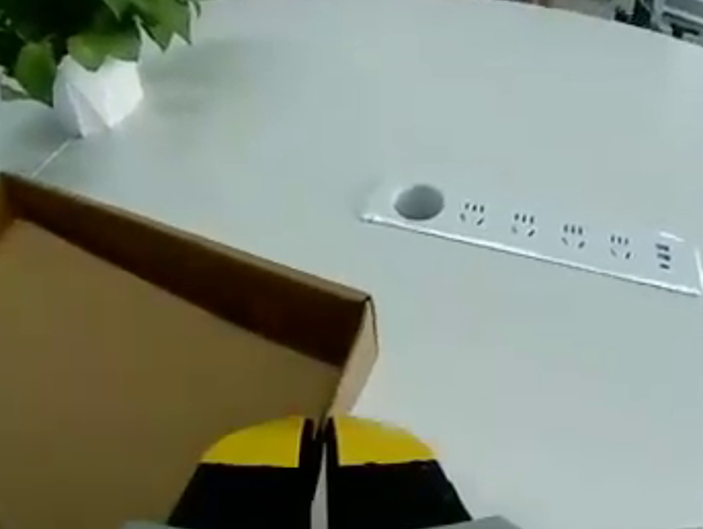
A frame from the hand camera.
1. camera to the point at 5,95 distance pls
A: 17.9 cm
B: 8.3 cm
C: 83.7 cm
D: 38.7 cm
D
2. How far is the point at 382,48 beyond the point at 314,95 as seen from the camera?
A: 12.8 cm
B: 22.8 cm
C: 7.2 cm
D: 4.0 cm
C
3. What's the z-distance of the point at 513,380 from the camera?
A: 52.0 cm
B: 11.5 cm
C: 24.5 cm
C
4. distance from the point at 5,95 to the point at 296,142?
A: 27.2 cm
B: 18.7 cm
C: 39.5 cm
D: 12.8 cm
C
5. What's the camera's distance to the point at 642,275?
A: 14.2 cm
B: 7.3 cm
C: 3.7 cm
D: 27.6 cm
D
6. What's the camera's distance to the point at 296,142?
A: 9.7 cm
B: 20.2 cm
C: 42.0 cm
C
